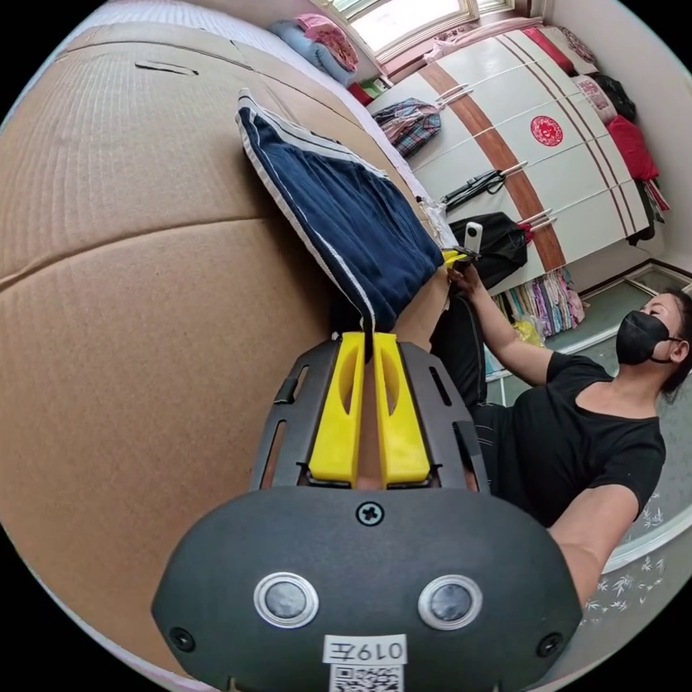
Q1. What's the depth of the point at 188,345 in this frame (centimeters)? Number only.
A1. 12.5

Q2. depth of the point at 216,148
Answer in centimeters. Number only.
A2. 17.6

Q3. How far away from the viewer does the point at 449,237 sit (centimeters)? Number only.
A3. 108.1

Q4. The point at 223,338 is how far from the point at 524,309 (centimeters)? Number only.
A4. 269.4

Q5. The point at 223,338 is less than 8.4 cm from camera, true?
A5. No

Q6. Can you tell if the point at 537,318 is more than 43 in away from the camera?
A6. Yes

